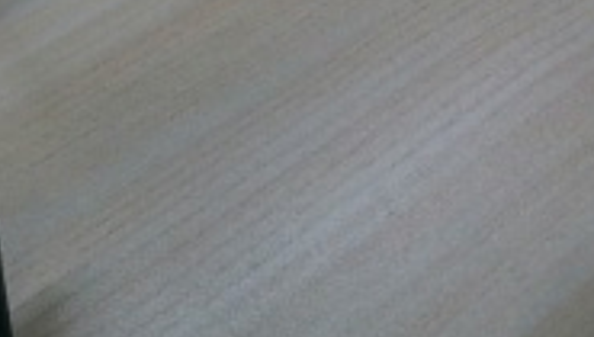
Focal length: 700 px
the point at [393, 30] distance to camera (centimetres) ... 13.0
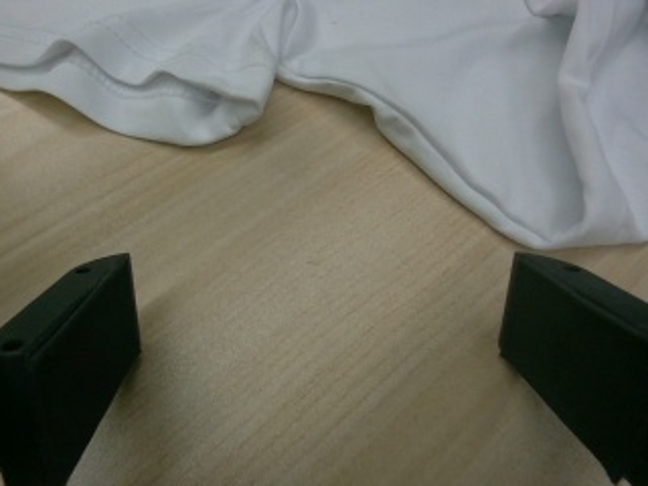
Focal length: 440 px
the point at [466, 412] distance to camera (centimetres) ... 10.1
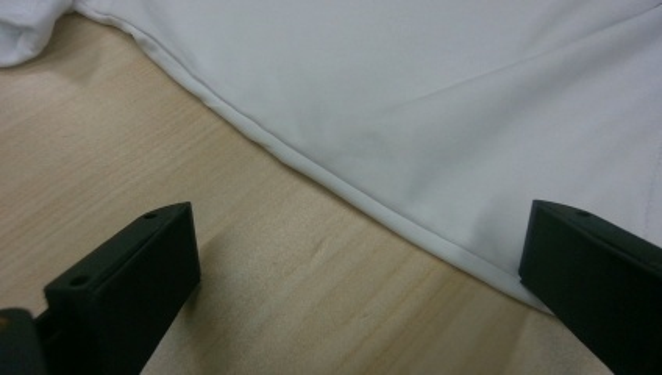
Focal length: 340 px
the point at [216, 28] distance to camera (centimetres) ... 15.2
